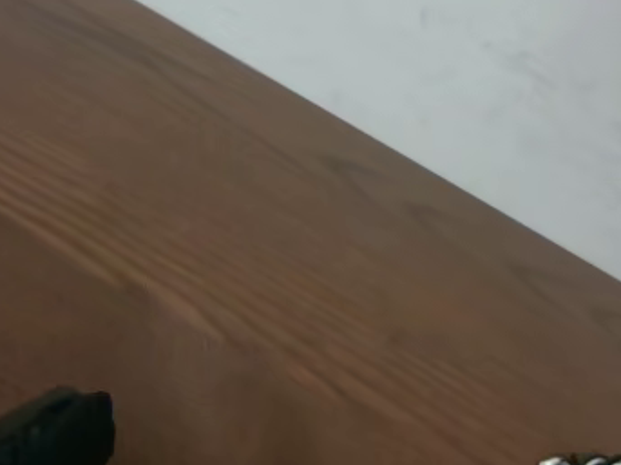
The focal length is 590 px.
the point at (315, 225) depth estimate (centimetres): 44.8
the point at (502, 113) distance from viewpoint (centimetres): 56.0
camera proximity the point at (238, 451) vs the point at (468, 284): point at (238, 451)
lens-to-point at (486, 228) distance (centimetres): 57.7
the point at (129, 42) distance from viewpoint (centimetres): 54.4
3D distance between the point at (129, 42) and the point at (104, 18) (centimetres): 3.7
